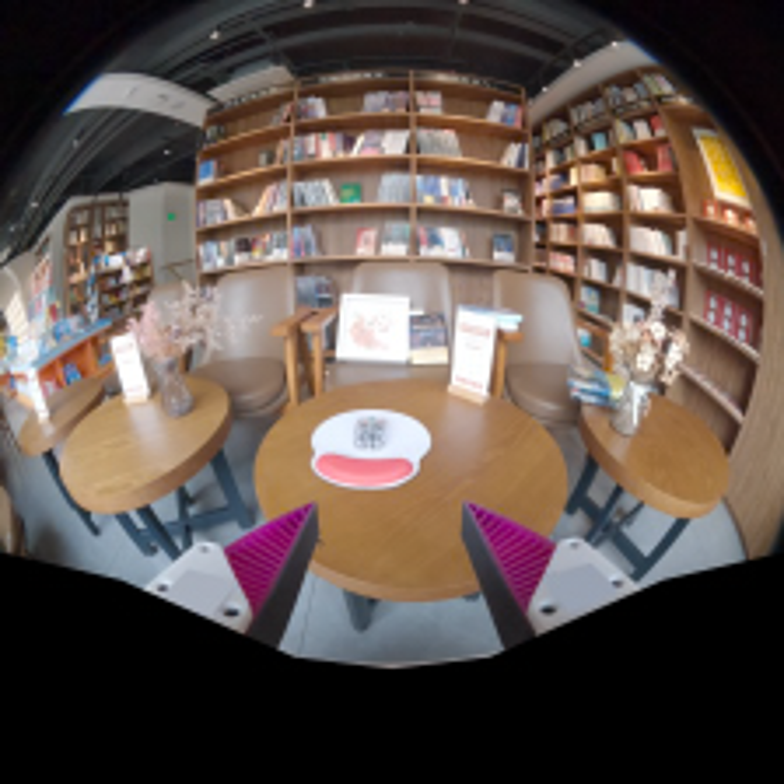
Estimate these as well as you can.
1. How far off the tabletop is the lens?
14.4 inches
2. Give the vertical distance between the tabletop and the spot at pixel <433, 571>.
0.0 inches
